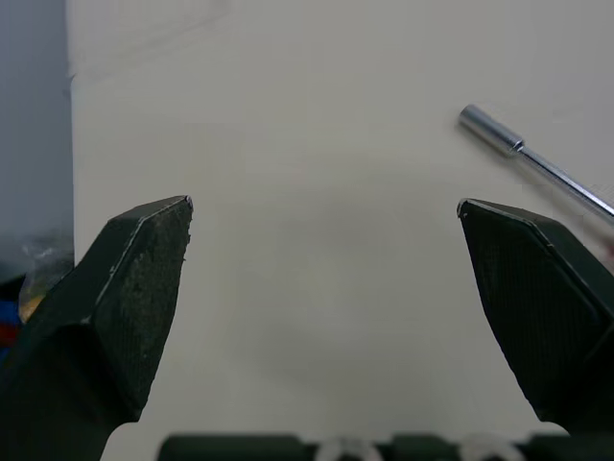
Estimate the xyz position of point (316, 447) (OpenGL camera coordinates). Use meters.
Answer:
(0.001, -0.029, -0.049)

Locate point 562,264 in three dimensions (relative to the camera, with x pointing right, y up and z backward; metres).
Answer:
(0.044, -0.006, -0.062)

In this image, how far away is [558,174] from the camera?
0.161m

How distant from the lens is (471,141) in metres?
0.182

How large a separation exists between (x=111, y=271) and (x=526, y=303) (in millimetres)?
75

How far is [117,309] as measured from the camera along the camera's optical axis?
5.9 cm

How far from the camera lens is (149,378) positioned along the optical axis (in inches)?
2.78

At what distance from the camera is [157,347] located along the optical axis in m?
0.074

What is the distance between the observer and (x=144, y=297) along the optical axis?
0.068 metres

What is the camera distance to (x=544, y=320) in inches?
2.58

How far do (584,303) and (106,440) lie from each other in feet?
0.273

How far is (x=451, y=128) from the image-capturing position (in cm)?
19.0

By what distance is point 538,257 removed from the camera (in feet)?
0.220

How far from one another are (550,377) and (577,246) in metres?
0.024

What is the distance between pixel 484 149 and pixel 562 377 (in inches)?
5.49

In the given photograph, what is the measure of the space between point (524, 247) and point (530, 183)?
4.40 inches

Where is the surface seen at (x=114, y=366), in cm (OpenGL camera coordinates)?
(-3.1, -2.2, -5.9)

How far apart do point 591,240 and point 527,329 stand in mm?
104
